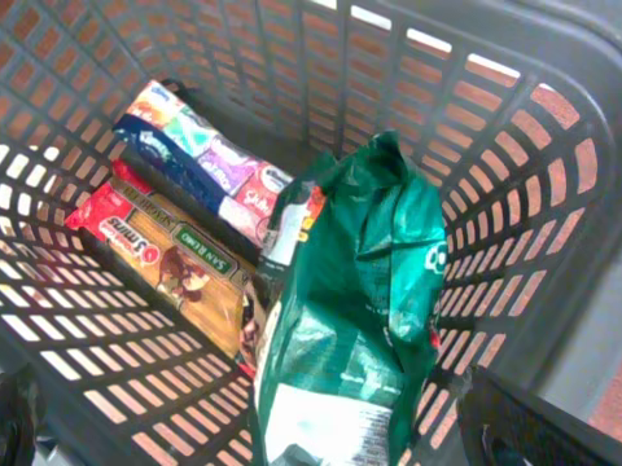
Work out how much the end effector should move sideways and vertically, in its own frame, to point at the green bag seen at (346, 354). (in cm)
right: 4.4cm, then down: 6.1cm
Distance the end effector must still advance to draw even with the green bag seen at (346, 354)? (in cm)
8.2cm
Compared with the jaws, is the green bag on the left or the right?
right
